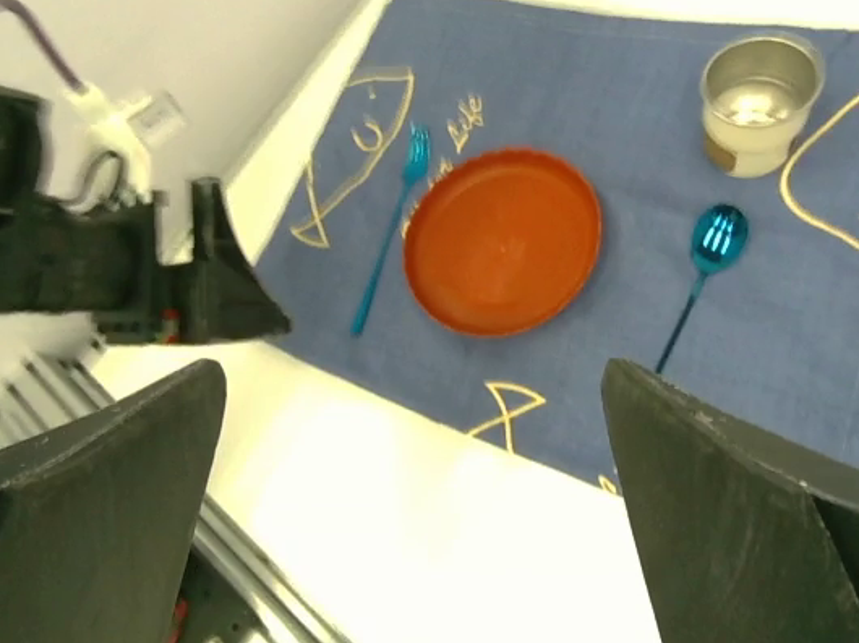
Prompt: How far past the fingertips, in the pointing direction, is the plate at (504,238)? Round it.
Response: 31 cm in the pointing direction.

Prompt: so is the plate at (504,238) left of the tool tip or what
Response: nope

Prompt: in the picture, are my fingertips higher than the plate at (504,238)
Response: Nope.

